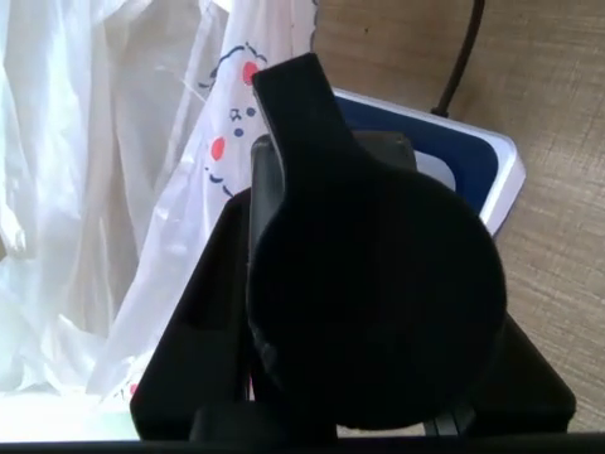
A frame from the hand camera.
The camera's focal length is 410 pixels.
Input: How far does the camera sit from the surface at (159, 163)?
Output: 30.1 cm
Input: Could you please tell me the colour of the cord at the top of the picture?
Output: Black
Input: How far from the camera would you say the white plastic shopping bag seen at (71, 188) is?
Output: 30.3 cm
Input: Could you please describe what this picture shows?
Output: A black object with a rounded end and a narrow handle-like part is seen from above, with a white plastic bag to its left and a blue and white item with a cord behind it on a brown surface.
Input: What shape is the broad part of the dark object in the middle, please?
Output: It is roughly round, like a disc.
